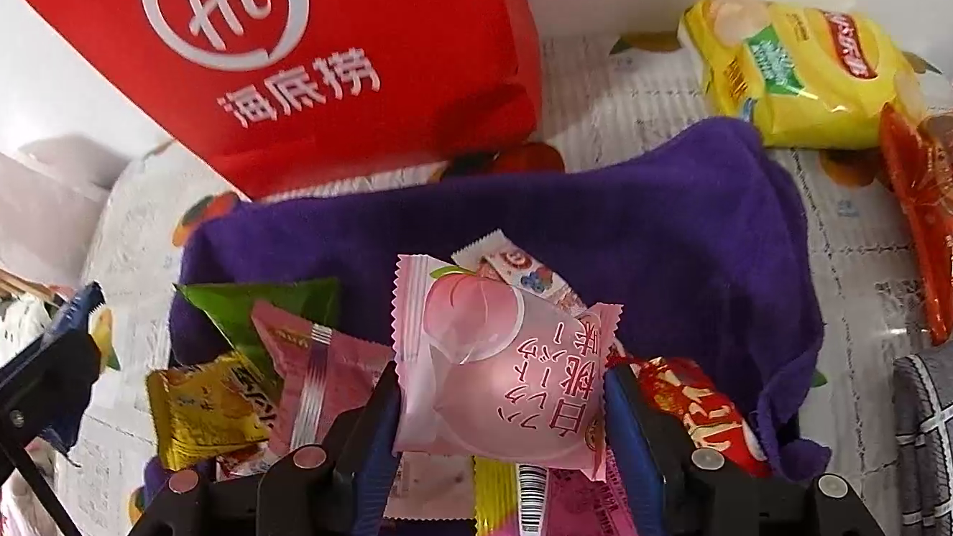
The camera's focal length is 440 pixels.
Question: How far do you reckon the purple towel at (693, 233) is from the yellow chip bag at (813, 77)? A rough figure will do. Write numbers in words.
Answer: twelve centimetres

Question: gripper aperture needed for the pink peach packet at (498, 372)? A rough figure will do. Write numbers in words.
Answer: five centimetres

Question: If I'm looking through this camera, how far away is the purple towel at (693, 233)? A rough figure will do. Write numbers in words.
Answer: nineteen centimetres

